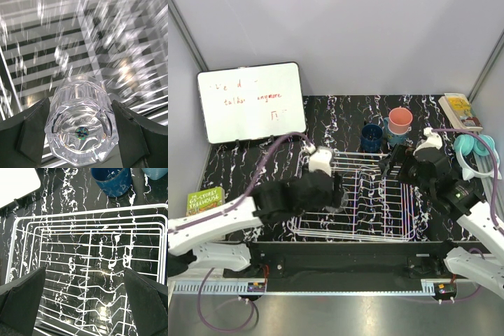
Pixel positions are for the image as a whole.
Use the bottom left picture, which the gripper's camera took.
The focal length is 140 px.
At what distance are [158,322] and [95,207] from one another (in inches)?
14.83

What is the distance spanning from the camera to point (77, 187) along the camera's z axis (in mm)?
456

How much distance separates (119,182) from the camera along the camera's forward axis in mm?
322

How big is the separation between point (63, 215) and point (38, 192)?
0.948 ft

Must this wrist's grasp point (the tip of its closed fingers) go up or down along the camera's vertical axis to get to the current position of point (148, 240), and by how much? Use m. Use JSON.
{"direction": "up", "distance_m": 0.049}

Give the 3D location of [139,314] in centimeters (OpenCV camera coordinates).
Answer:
(4.3, 4.8, 10.4)

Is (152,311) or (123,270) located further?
(123,270)

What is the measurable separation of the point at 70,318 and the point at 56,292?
0.094 metres

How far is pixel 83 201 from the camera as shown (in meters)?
0.437

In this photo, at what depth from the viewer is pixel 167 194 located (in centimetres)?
32.3

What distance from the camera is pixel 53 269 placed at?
461 millimetres

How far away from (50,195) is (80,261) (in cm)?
28.0

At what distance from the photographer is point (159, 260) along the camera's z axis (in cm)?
30.7

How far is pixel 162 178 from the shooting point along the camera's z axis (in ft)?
1.094

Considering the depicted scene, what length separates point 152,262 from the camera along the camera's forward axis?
12.62 inches

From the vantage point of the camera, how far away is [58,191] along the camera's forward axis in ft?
1.624

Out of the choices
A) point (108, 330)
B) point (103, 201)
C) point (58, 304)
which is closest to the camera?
point (108, 330)

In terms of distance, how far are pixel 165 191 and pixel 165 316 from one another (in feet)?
1.145

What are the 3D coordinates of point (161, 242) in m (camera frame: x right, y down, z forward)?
(0.179, -0.023, 0.314)

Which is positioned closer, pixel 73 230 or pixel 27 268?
pixel 73 230

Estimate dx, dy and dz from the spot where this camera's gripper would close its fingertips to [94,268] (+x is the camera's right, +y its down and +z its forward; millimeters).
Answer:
(31, 25, 241)

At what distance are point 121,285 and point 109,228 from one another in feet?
0.508

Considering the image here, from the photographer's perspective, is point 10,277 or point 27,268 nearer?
point 27,268

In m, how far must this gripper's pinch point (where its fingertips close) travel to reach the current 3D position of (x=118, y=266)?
0.229

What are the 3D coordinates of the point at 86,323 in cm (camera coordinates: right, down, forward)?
(0.7, 19.9, 37.9)

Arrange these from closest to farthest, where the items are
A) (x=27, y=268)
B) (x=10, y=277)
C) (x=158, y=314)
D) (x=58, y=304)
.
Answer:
(x=158, y=314) → (x=58, y=304) → (x=27, y=268) → (x=10, y=277)

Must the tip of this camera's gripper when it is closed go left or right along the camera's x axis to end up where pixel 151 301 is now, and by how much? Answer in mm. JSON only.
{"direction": "right", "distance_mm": 43}
